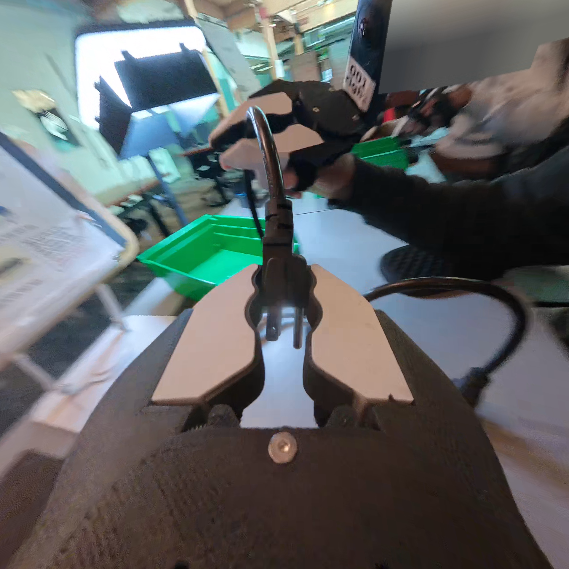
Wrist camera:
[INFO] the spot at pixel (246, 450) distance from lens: 5 centimetres
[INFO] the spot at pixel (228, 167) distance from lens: 21 centimetres
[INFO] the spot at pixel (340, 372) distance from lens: 7 centimetres
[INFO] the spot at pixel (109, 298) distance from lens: 44 centimetres
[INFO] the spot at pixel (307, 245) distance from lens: 59 centimetres
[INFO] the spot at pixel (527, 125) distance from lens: 72 centimetres
